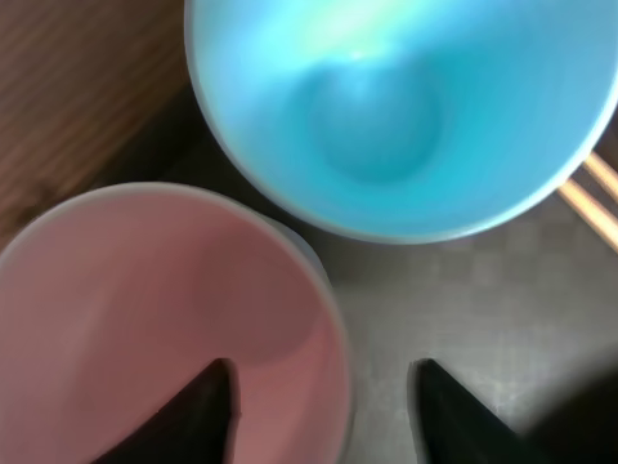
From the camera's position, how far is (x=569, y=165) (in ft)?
0.23

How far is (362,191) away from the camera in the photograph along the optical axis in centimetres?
14.9

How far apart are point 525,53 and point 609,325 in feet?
0.37

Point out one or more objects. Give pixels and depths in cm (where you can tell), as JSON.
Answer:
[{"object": "light blue cup", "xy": [407, 117], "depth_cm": 15.1}, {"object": "pinkish-white cup", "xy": [157, 324]}]

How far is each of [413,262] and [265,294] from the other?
0.06 meters

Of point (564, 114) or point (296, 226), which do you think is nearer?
point (564, 114)

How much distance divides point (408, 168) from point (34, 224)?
116 mm

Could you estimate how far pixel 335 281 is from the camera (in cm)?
15.9

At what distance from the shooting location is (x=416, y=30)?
0.14 meters

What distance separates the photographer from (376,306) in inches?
6.21

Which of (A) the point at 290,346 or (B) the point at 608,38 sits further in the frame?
(A) the point at 290,346

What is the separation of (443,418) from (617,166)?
0.407 ft

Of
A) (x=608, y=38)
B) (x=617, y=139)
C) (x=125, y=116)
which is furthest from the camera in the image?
(x=125, y=116)

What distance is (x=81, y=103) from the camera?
168 millimetres

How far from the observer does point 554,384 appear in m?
0.15

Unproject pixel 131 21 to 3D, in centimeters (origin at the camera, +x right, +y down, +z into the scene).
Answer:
(-6.9, -8.2, 16.4)

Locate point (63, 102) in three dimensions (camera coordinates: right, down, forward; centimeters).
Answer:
(-9.7, -5.1, 16.9)

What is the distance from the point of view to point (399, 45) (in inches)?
5.80
